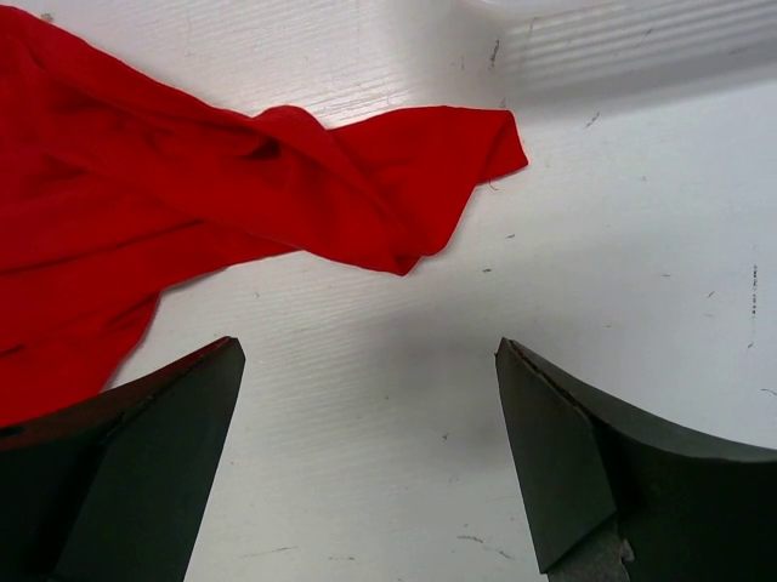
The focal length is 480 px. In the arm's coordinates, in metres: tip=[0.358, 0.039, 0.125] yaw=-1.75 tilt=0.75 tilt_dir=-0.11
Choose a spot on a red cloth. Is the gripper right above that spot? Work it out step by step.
Red cloth: at (139, 188)
Going straight down, the gripper lands at: (390, 300)
Offset right in the picture ≈ -0.120 m
Offset up in the picture ≈ 0.058 m
Picture right, in the arm's axes = (cos(yaw), sin(yaw)) = (cos(-1.75), sin(-1.75)) = (-0.178, -0.984)
Picture up, in the arm's axes = (-sin(yaw), cos(yaw)) = (0.984, -0.178)
Move = offset right × picture right + offset up × picture up = -0.120 × (-0.178, -0.984) + 0.058 × (0.984, -0.178) = (0.078, 0.108) m
New position = tip + move = (0.358, 0.039) + (0.078, 0.108) = (0.436, 0.147) m
Distance to move = √(0.078² + 0.108²) = 0.133 m
Lined up (within 0.02 m)? 0.133 ≥ 0.02, so no
